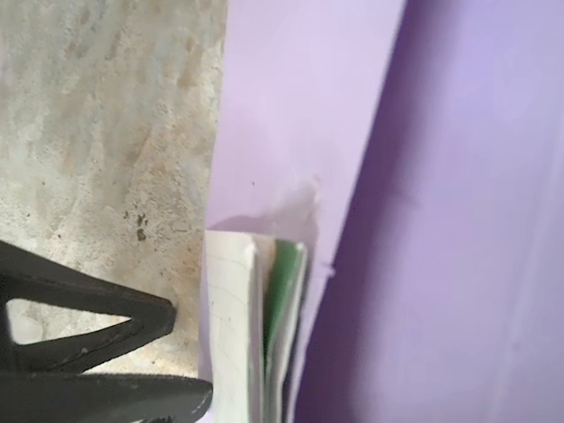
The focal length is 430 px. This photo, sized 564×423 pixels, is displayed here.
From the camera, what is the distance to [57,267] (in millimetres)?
138

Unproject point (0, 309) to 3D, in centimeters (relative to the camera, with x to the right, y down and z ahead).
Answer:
(-9.0, 2.9, 12.6)

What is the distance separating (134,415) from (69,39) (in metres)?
0.183

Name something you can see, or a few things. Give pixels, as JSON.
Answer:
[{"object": "letter", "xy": [233, 350]}]

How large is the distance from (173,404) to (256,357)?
54 millimetres

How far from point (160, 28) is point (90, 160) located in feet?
0.234

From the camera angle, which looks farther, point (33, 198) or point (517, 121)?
point (33, 198)

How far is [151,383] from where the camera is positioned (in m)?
0.121

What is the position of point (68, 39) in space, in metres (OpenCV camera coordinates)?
(-0.108, -0.079, 0.221)

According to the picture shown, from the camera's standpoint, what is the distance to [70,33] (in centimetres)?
22.0

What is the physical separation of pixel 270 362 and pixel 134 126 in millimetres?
132

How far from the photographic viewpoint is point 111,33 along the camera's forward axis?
0.199 meters

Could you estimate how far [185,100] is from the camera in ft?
0.554

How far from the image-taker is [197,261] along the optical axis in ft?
0.540

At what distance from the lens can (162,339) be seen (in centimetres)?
17.6

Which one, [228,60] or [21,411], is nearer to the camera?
[21,411]

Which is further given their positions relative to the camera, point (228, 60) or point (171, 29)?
point (171, 29)

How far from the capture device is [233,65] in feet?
0.500
